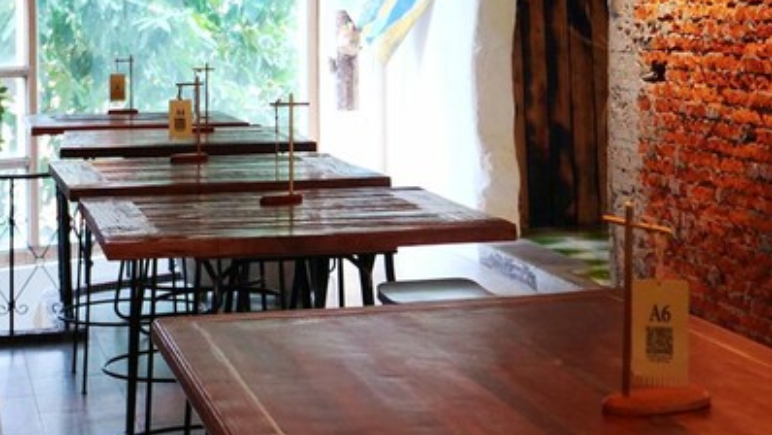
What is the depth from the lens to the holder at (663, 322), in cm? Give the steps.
Opposite edges: (630, 199), (629, 417)
Real span across the view ≈ 22.2 cm
Span in the image = √((630 − 629)² + (417 − 199)²) = 218 px
Focal length ≈ 1810 px
Distance = focal length × real span / span in the image = 1810 × 22.2 / 218 = 184.3 cm
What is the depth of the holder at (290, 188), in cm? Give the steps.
Opposite edges: (282, 97), (281, 207)
Real span across the view ≈ 21.7 cm
Span in the image = √((282 − 281)² + (207 − 97)²) = 110 px
Distance = focal length × real span / span in the image = 1810 × 21.7 / 110 = 357.1 cm
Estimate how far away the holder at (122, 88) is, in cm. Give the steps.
Opposite edges: (119, 56), (122, 114)
Real span across the view ≈ 20.2 cm
Span in the image = √((122 − 119)² + (114 − 56)²) = 58 px
Distance = focal length × real span / span in the image = 1810 × 20.2 / 58 = 630.4 cm
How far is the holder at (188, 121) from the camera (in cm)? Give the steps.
Opposite edges: (184, 83), (190, 163)
Real span across the view ≈ 21.2 cm
Span in the image = √((190 − 184)² + (163 − 83)²) = 80 px
Distance = focal length × real span / span in the image = 1810 × 21.2 / 80 = 479.6 cm
